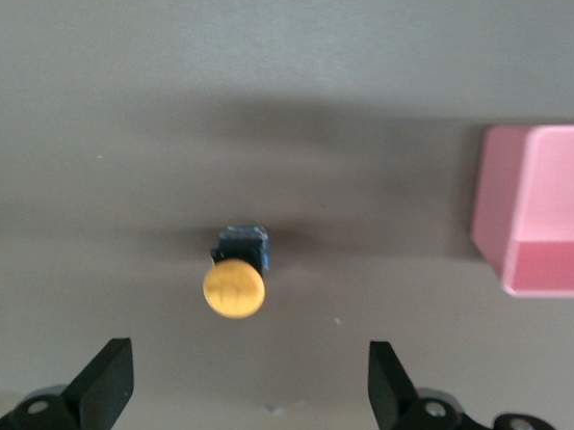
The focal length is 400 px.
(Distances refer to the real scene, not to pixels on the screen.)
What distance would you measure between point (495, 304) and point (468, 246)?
0.203 feet

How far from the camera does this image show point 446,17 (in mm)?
273

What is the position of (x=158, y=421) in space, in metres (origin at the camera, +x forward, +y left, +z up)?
(0.390, 0.125, -0.200)

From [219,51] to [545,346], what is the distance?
36.9cm

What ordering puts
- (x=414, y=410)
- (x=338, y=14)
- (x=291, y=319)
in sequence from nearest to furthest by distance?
(x=414, y=410) → (x=338, y=14) → (x=291, y=319)

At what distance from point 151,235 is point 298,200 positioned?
12.4cm

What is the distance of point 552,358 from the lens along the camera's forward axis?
1.189 feet

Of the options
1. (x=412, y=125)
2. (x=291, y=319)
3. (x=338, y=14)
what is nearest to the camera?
(x=338, y=14)

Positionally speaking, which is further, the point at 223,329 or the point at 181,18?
the point at 223,329

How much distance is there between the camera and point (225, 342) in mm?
360

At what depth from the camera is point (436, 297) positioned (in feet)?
1.126

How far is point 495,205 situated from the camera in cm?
28.0

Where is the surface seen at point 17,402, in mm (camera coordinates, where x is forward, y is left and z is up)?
(386, 261, -181)

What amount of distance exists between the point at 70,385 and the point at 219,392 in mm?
286

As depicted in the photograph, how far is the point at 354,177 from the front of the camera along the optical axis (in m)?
0.310

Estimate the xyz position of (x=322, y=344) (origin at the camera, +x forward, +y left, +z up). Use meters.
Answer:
(0.360, -0.032, -0.115)

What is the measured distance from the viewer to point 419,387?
0.374 m

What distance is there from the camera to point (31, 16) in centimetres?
27.4

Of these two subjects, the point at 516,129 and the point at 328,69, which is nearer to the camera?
the point at 516,129

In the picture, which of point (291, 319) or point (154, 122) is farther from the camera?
point (291, 319)

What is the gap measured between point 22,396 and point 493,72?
0.497 m

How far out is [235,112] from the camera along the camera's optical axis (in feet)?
0.967

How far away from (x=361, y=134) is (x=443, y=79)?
0.069 metres
